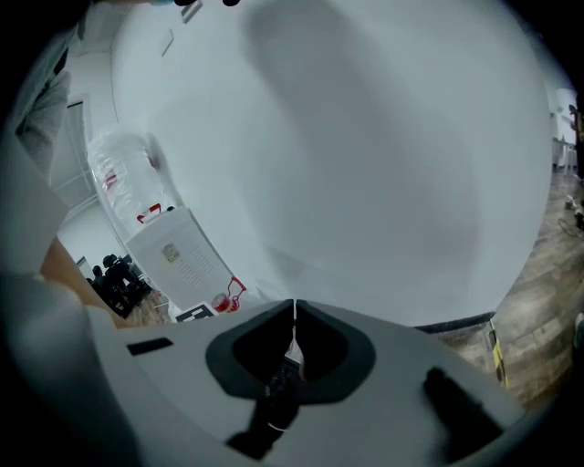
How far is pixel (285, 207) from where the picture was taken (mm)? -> 322
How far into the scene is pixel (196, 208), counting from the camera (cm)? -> 46.1
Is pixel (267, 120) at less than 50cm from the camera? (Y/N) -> Y.
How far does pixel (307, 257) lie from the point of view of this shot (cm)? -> 38.8
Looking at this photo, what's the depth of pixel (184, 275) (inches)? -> 17.7
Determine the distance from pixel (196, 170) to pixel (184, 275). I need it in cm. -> 40.0
